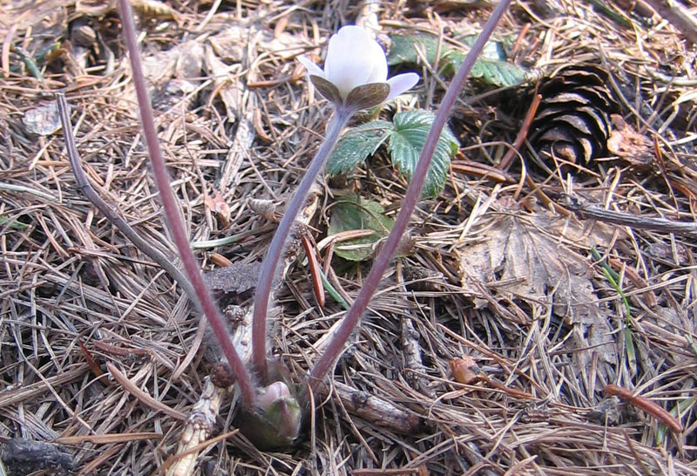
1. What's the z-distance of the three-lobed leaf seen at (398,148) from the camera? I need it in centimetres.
19.9
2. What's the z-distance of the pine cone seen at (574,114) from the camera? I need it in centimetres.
22.5
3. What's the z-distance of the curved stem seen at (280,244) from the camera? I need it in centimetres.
15.8
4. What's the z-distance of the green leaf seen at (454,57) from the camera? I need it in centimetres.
23.2
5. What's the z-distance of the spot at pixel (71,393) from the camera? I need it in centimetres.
16.9
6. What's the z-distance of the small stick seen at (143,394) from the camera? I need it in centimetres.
16.4
